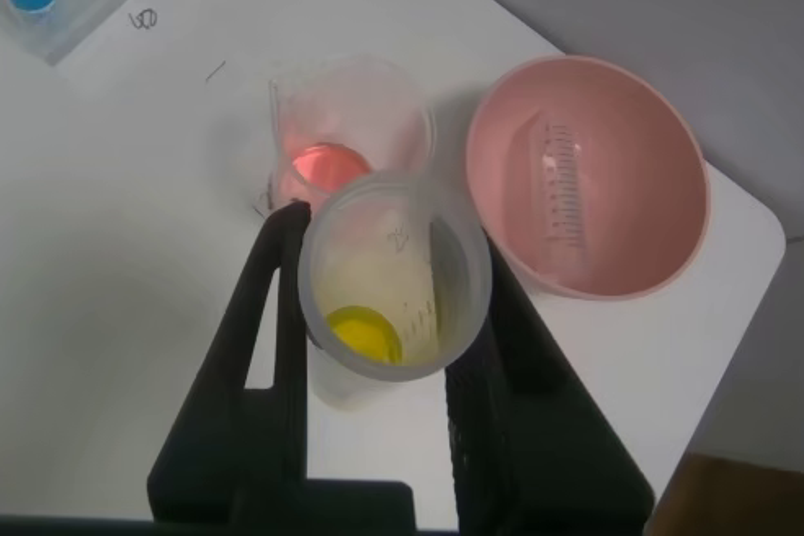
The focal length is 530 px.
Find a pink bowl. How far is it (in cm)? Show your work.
Pixel: (641, 162)
Endpoints: (587, 58), (587, 298)
Apparent span = 298 - 58 = 240 px
True span ≈ 14.5 cm
Distance = focal length · true span / apparent span = 530 · 14.5 / 240 = 32.0 cm
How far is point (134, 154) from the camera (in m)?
0.344
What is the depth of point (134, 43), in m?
0.363
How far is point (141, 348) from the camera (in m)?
0.316
